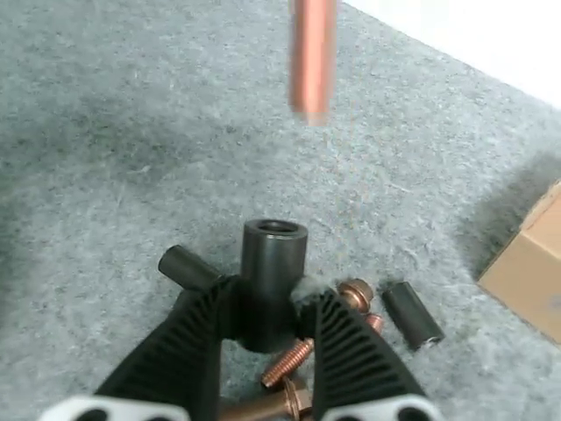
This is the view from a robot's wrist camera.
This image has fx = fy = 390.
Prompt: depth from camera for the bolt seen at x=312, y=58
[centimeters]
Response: 8.8 cm.

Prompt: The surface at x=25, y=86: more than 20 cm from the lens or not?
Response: Yep.

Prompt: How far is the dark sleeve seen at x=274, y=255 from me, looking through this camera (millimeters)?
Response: 108 mm.

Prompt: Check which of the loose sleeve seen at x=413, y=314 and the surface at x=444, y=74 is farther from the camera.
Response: The surface at x=444, y=74.

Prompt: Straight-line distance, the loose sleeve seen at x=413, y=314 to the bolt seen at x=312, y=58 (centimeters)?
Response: 16.0 cm.

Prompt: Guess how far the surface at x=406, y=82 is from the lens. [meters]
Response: 0.406 m.

